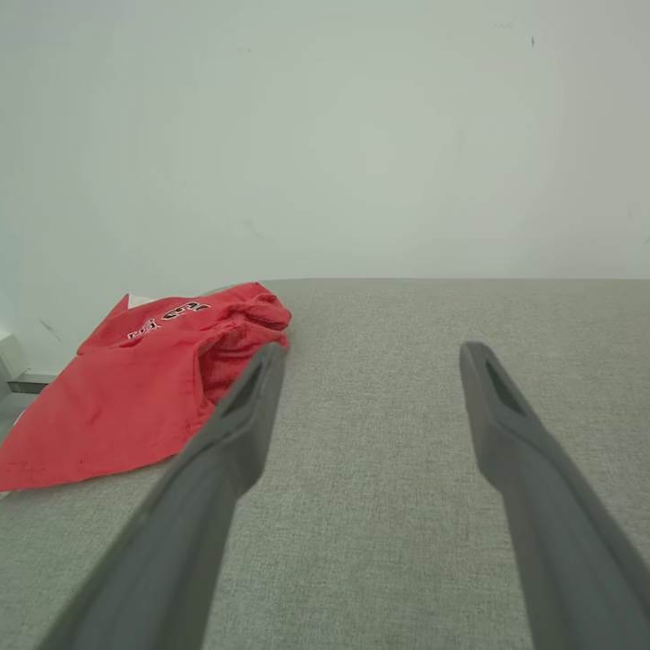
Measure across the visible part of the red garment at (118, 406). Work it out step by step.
True size ≈ 20.7 cm
Edge pixels: (40, 486), (240, 285)
Size in pixels = √((240 − 40)² + (486 − 285)²) = 284 px
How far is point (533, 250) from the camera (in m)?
0.64
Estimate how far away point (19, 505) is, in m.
0.27
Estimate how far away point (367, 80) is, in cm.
56.7
